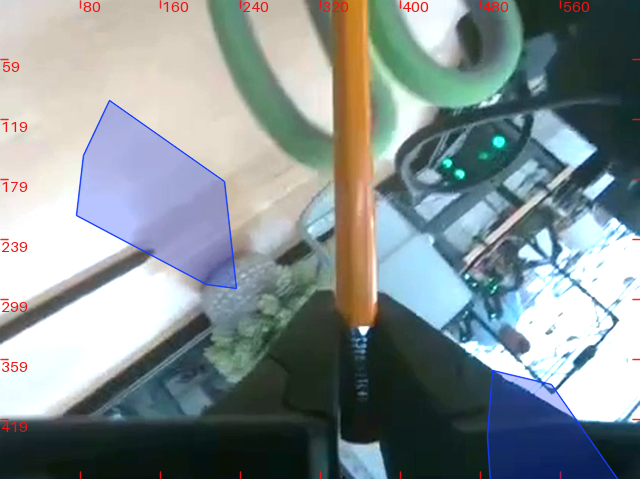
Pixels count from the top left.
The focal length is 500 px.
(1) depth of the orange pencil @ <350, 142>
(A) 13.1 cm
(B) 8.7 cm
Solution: B
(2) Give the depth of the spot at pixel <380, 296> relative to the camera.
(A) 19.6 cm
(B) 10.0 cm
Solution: B
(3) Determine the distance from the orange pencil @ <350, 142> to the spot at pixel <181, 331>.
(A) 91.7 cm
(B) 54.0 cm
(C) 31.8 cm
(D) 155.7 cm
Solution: B
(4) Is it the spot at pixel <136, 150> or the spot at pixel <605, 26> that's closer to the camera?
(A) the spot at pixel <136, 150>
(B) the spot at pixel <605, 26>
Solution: B
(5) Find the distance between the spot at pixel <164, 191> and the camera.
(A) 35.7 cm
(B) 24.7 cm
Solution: A
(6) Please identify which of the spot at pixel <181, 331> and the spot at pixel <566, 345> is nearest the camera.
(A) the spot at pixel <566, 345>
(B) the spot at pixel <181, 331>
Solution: B
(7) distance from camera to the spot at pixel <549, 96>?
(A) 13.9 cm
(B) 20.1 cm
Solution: B
